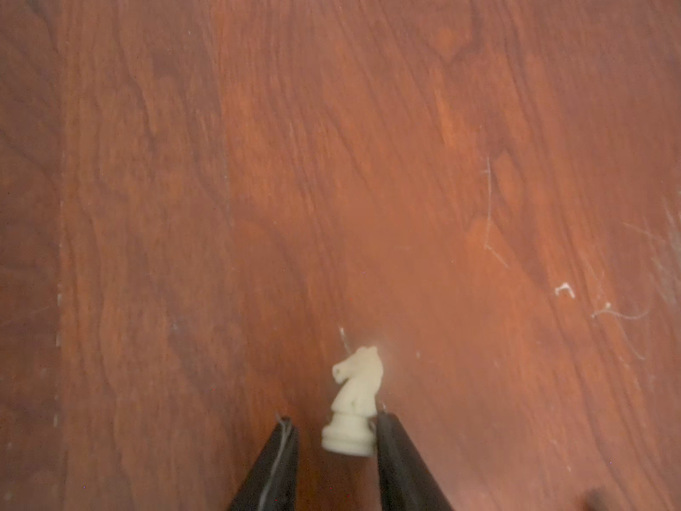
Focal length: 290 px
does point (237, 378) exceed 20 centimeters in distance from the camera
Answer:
No
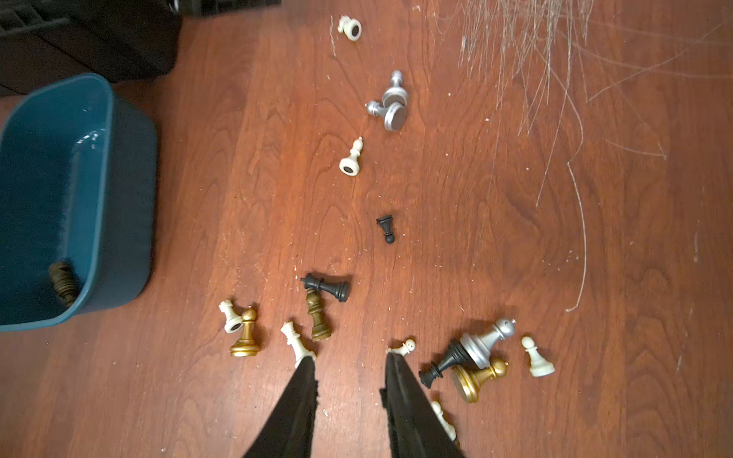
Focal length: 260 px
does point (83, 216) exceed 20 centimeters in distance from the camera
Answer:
Yes
